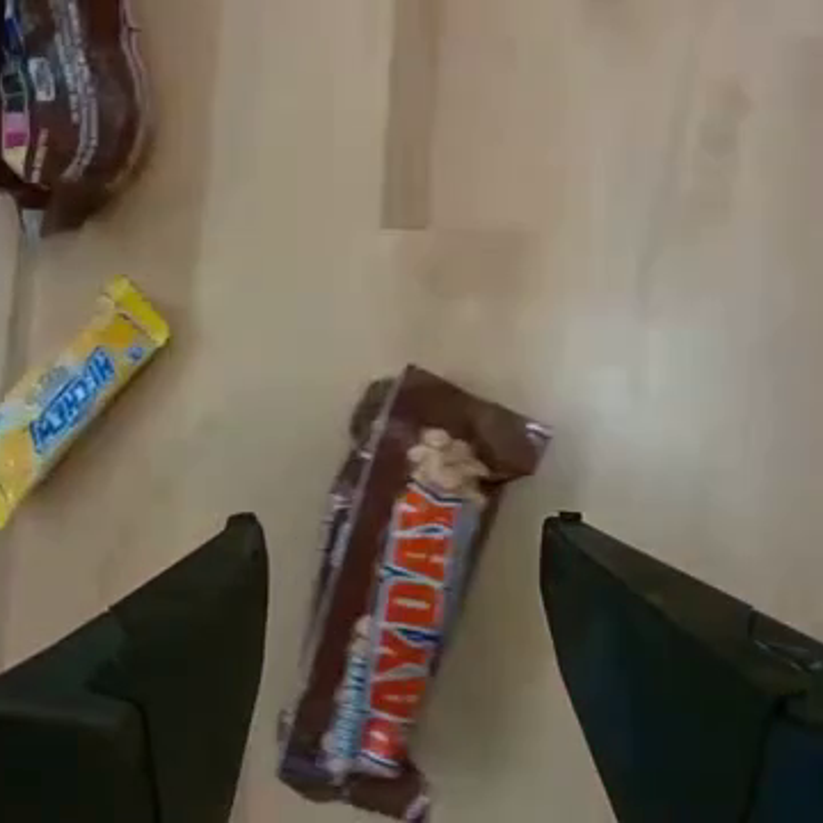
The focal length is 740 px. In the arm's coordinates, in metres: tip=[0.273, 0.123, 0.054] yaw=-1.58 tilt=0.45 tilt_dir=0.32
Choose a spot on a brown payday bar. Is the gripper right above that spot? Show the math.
Brown payday bar: at (398, 600)
Where the gripper would land: (422, 529)
Offset right in the picture ≈ -0.005 m
Offset up in the picture ≈ -0.013 m
Picture right, in the arm's axes = (cos(yaw), sin(yaw)) = (cos(-1.58), sin(-1.58)) = (-0.009, -1.000)
Picture up, in the arm's axes = (-sin(yaw), cos(yaw)) = (1.000, -0.009)
Move = offset right · picture right + offset up · picture up = -0.005 · (-0.009, -1.000) + (-0.013) · (1.000, -0.009) = (-0.013, 0.005) m
Goal = tip + move = (0.273, 0.123) + (-0.013, 0.005) = (0.260, 0.128) m
Length of the move = √((-0.013)² + 0.005²) = 0.014 m
Lined up (within 0.02 m)? 0.014 < 0.02, so yes
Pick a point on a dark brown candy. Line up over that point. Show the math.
Dark brown candy: at (60, 104)
Where the gripper would land: (422, 529)
Offset right in the picture ≈ -0.079 m
Offset up in the picture ≈ 0.094 m
Picture right, in the arm's axes = (cos(yaw), sin(yaw)) = (cos(-1.58), sin(-1.58)) = (-0.009, -1.000)
Picture up, in the arm's axes = (-sin(yaw), cos(yaw)) = (1.000, -0.009)
Move = offset right · picture right + offset up · picture up = -0.079 · (-0.009, -1.000) + 0.094 · (1.000, -0.009) = (0.095, 0.078) m
Goal = tip + move = (0.273, 0.123) + (0.095, 0.078) = (0.368, 0.201) m
Length of the move = √(0.095² + 0.078²) = 0.123 m
Lined up to begin with (within 0.02 m)? 0.123 ≥ 0.02, so no
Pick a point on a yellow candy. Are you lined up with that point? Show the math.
Yellow candy: at (60, 401)
Where the gripper would land: (422, 529)
Offset right in the picture ≈ -0.085 m
Offset up in the picture ≈ 0.029 m
Picture right, in the arm's axes = (cos(yaw), sin(yaw)) = (cos(-1.58), sin(-1.58)) = (-0.009, -1.000)
Picture up, in the arm's axes = (-sin(yaw), cos(yaw)) = (1.000, -0.009)
Move = offset right · picture right + offset up · picture up = -0.085 · (-0.009, -1.000) + 0.029 · (1.000, -0.009) = (0.030, 0.085) m
Goal = tip + move = (0.273, 0.123) + (0.030, 0.085) = (0.303, 0.208) m
Length of the move = √(0.030² + 0.085²) = 0.090 m
Lined up (within 0.02 m)? 0.090 ≥ 0.02, so no
